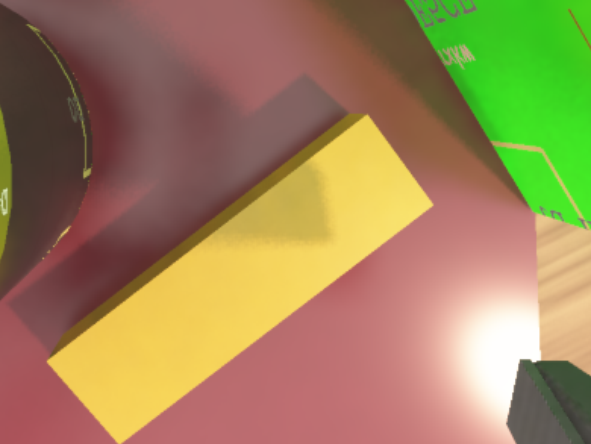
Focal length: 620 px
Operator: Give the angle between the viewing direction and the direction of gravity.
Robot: approximately 14 deg
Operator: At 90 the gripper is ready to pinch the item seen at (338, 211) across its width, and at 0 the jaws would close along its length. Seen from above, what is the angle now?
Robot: approximately 37 deg
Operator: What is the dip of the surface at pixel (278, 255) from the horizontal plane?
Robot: approximately 0 deg
